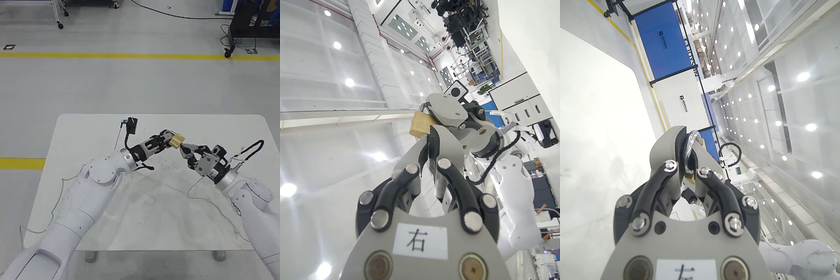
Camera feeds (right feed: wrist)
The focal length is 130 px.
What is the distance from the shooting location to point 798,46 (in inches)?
234.14

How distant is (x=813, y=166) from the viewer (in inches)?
256.64

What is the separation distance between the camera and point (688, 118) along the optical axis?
10.158 feet

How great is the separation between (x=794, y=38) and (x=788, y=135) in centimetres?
490.0

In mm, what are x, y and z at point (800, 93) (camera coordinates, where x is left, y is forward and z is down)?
(-4993, 6431, -2311)

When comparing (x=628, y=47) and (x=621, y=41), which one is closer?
(x=621, y=41)

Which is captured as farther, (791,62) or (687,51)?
(791,62)

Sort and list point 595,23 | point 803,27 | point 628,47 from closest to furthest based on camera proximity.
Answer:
point 595,23 → point 628,47 → point 803,27

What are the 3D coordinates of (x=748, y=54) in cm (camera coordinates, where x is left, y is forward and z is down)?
(-281.0, 738.7, -493.9)

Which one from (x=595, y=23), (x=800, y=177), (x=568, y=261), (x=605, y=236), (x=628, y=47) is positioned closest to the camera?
(x=568, y=261)

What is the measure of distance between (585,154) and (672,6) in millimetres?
3640

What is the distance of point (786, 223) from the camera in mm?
7647

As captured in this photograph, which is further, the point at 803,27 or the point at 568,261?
the point at 803,27

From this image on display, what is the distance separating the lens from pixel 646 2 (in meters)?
2.305

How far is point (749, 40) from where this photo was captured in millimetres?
6933

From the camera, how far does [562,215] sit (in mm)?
158

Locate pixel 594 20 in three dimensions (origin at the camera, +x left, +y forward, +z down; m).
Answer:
(1.323, 1.341, -1.506)

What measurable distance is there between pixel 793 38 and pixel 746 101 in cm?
392.0

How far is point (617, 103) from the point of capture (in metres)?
0.368

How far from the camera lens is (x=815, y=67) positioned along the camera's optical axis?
18.219 feet

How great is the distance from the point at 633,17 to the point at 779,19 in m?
6.868

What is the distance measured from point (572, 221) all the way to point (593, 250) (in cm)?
7.2

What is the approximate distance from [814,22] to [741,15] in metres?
3.548
